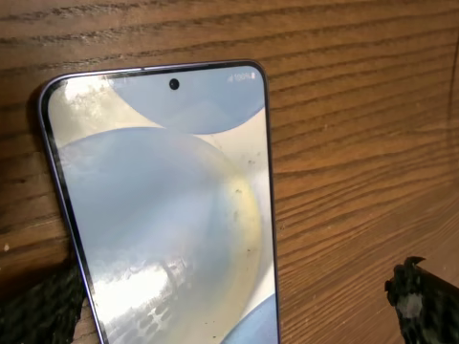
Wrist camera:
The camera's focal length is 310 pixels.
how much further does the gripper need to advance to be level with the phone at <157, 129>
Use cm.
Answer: 2.1 cm
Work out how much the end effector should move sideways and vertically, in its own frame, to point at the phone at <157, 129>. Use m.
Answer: left: 0.020 m and up: 0.042 m
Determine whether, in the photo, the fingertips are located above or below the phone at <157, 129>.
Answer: below
